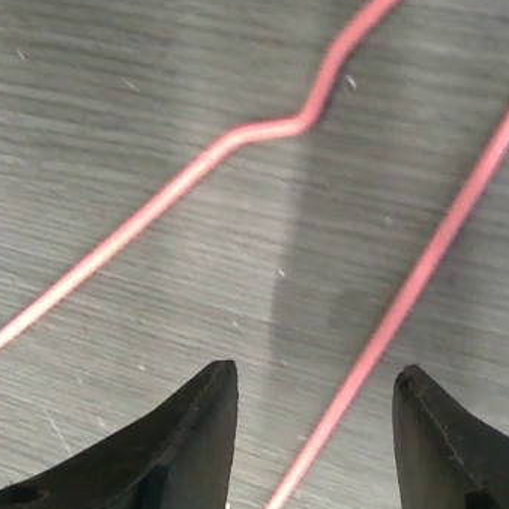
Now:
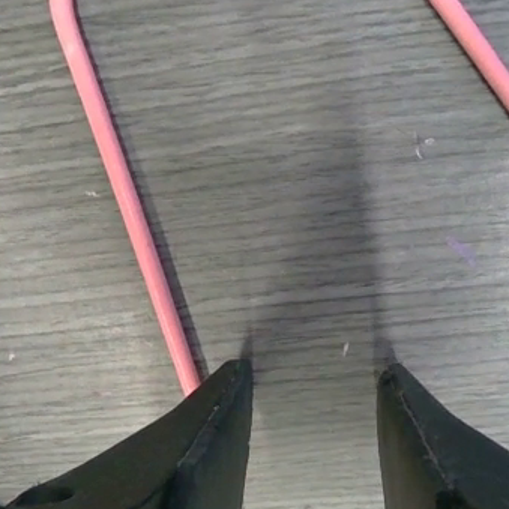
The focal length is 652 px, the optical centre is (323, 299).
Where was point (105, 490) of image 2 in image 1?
on the gripper
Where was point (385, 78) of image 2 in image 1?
out of view
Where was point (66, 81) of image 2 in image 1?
out of view
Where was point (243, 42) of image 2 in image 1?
out of view
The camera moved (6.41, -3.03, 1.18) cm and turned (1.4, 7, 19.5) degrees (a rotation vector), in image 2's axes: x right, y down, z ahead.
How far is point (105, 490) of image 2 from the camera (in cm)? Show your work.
In image 1: it moves with the camera, so can't triangulate
Depth ≈ 7.6 cm
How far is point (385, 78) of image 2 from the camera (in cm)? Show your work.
In image 1: out of view, so can't triangulate
Depth ≈ 13.1 cm
